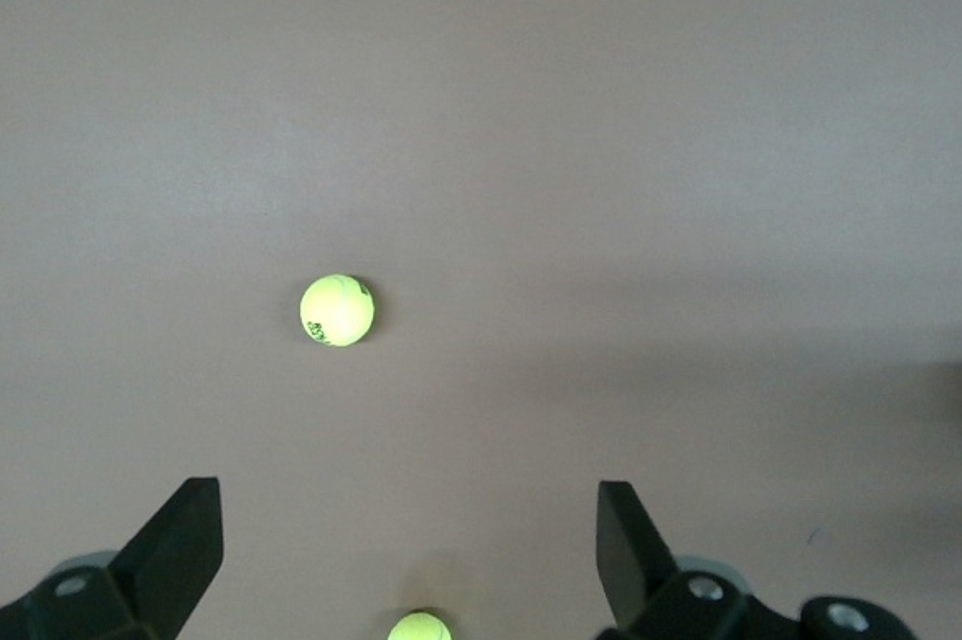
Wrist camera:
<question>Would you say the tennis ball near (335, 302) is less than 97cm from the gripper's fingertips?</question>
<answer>yep</answer>
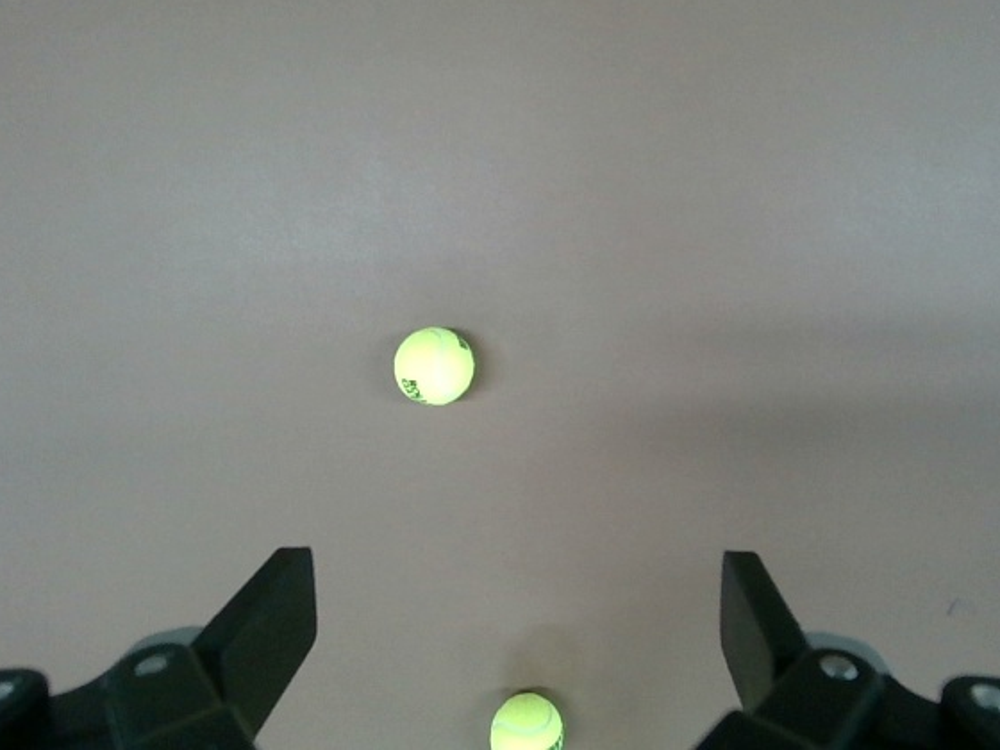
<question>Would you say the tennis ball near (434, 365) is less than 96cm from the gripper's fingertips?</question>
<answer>yep</answer>
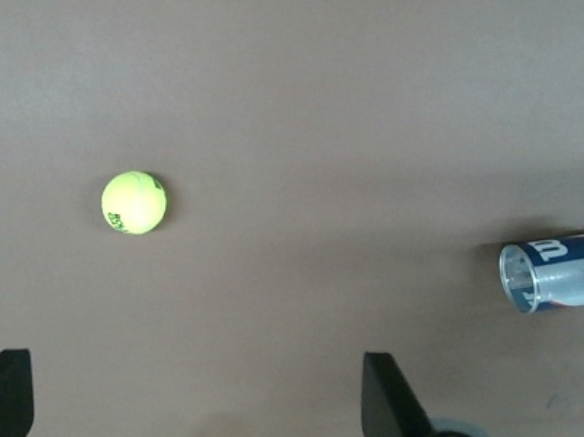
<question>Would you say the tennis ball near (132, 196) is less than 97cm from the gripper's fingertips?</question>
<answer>yep</answer>
